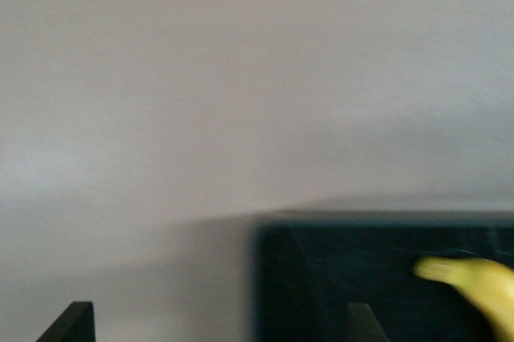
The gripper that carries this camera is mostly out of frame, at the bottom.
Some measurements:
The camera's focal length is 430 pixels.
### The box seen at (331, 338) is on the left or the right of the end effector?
Right!

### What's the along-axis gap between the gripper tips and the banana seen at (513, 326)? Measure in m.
That'd be 0.136 m.

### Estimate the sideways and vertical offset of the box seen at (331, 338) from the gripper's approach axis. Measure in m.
It's 0.078 m to the right and 0.091 m down in the gripper's frame.

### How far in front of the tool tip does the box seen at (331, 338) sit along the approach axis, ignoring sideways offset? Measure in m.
The box seen at (331, 338) is 0.168 m ahead.

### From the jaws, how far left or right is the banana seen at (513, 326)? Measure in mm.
Around 203 mm to the right.

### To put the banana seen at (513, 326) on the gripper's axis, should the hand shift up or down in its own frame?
It's down in the gripper's frame.

